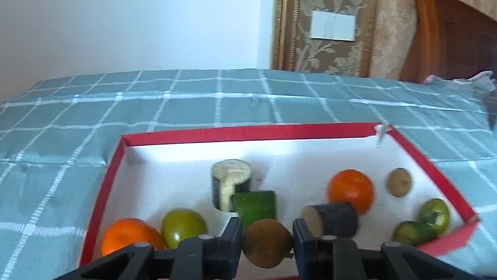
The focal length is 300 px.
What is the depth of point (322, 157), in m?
0.335
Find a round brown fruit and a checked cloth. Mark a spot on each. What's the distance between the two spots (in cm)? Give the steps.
Round brown fruit: at (267, 243), depth ≈ 13.3 cm
Checked cloth: at (197, 100), depth ≈ 47.2 cm
Offset in the image plane ≈ 17.3 cm
Depth offset = 47.2 - 13.3 = 33.9 cm
Total distance = √(offset in the image plane² + depth offset²) = √(17.3² + 33.9²) = 38.1 cm
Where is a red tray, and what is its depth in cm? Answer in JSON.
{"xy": [433, 173], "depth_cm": 27.6}
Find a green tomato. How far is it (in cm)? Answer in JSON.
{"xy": [183, 226], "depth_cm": 19.1}
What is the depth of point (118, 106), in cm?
43.4
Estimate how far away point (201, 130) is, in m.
0.308
